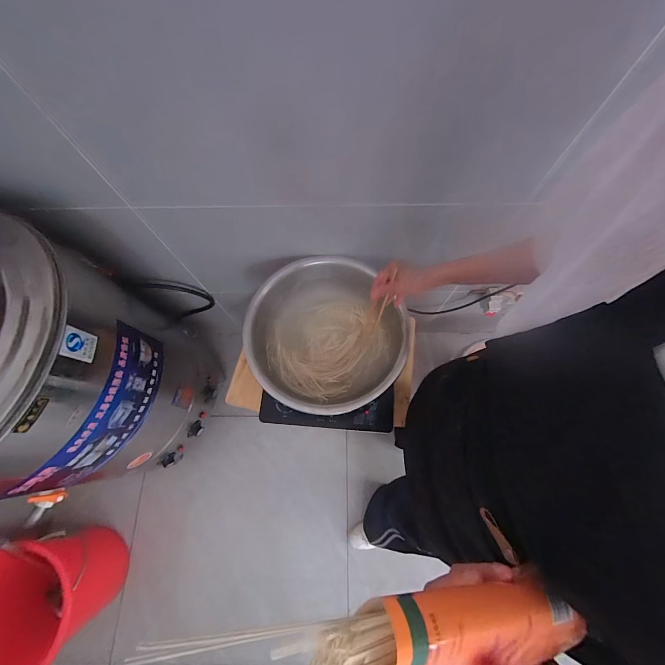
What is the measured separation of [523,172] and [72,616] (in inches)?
73.03

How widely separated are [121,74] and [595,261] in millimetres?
607

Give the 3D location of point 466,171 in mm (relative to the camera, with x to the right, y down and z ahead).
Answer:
(249, -300, 576)

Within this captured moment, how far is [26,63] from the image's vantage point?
40.4 centimetres

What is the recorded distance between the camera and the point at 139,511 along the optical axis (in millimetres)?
1234

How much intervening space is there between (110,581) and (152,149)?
1502mm

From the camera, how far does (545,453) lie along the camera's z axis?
0.34 m

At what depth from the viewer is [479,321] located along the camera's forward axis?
143.1 cm

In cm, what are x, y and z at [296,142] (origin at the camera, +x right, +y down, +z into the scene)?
(-6.5, -34.5, 56.0)

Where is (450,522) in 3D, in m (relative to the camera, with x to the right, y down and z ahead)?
(0.180, 0.291, 0.472)

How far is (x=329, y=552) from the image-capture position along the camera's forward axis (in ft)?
4.09

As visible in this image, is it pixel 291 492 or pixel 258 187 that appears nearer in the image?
pixel 258 187

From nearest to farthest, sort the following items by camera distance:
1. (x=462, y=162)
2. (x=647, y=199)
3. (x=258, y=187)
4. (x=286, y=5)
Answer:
(x=647, y=199), (x=286, y=5), (x=462, y=162), (x=258, y=187)

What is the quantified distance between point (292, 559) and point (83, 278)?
1.27 meters

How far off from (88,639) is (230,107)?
1927 mm

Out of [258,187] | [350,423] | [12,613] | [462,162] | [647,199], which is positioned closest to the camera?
[647,199]

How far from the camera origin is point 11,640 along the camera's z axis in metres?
0.95

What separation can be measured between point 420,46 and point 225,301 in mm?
947

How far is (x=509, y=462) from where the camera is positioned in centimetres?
35.9

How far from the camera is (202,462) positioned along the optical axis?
52.18 inches

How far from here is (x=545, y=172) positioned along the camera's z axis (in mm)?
558

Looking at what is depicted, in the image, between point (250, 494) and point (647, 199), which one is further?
point (250, 494)
